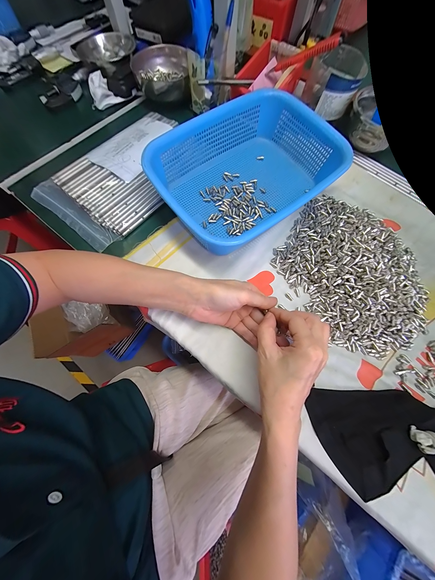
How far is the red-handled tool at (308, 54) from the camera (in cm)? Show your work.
Edge pixels: (273, 71), (343, 37)
Physical span parallel to the image plane ≈ 13.9 cm
Span in pixels = √((343 − 273)² + (71 − 37)²) = 78 px
Focal length ≈ 190 px
Distance from the camera = focal length × physical span ÷ span in pixels = 190 × 13.9 ÷ 78 = 33.9 cm
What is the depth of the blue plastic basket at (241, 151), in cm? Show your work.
Edge pixels: (173, 211), (316, 113)
Physical span parallel to the image plane ≈ 27.6 cm
Span in pixels = √((316 − 173)² + (211 − 113)²) = 173 px
Distance from the camera = focal length × physical span ÷ span in pixels = 190 × 27.6 ÷ 173 = 30.3 cm
